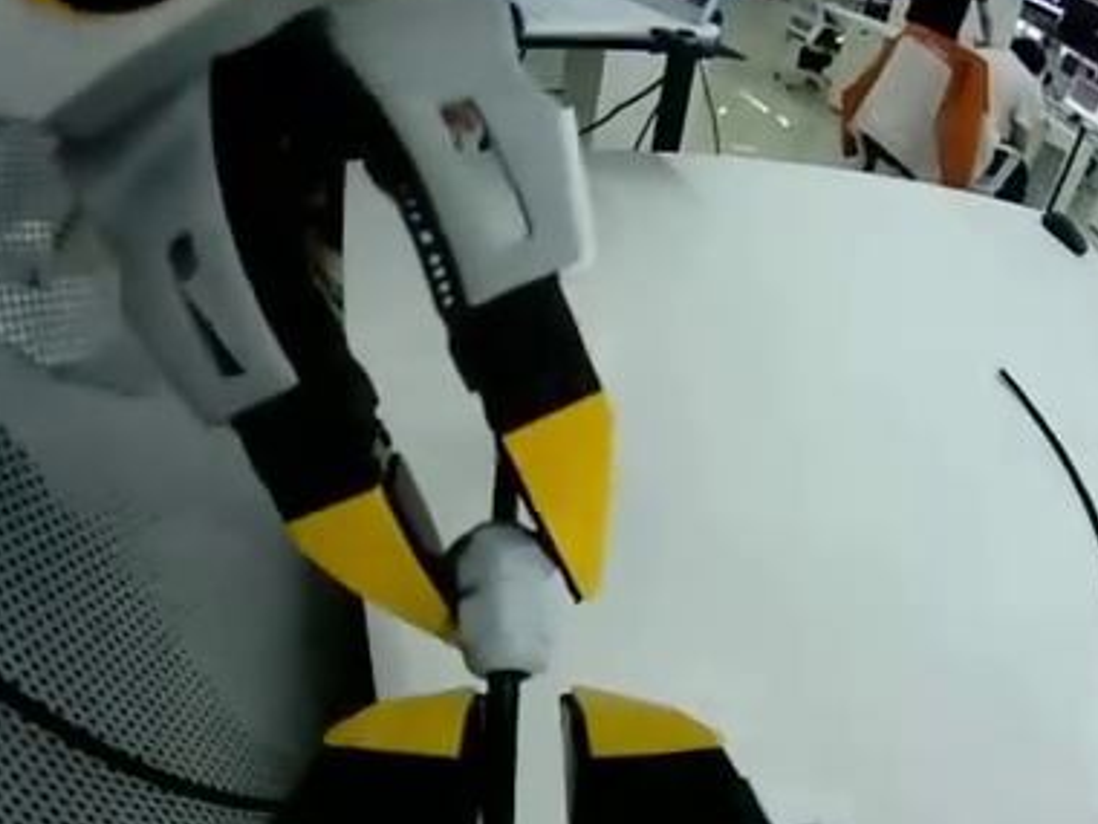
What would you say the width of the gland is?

2.4 cm

